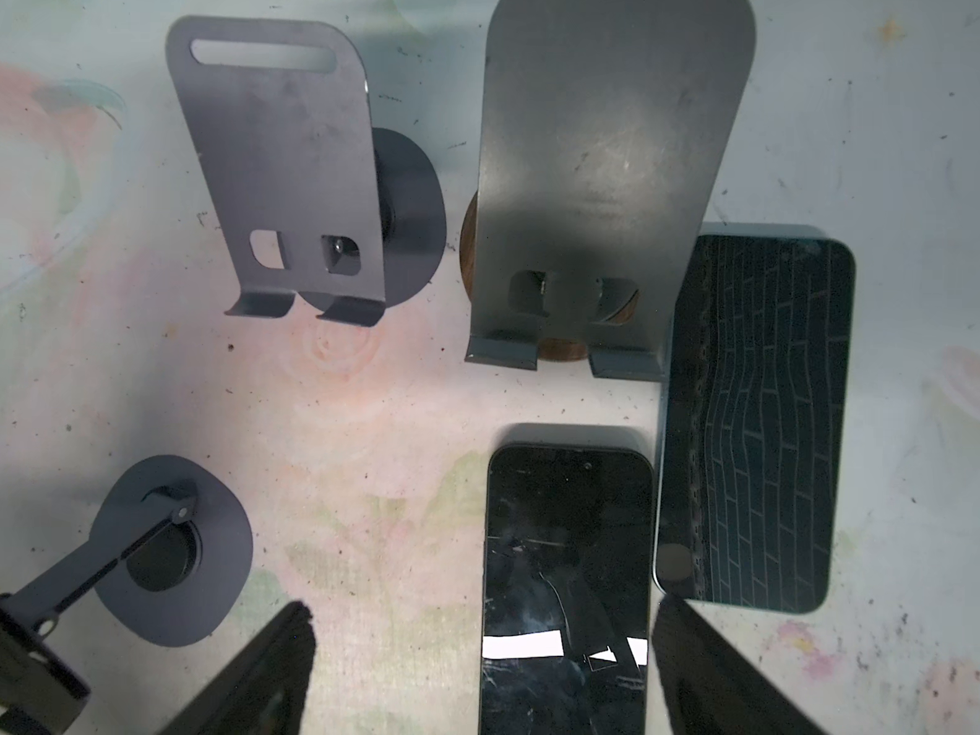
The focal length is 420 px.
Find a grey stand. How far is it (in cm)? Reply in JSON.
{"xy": [613, 73], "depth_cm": 11.0}
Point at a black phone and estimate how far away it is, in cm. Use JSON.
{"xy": [568, 545], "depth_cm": 18.4}
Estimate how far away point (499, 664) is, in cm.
18.7
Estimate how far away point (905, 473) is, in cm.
18.0
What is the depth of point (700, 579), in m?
0.179
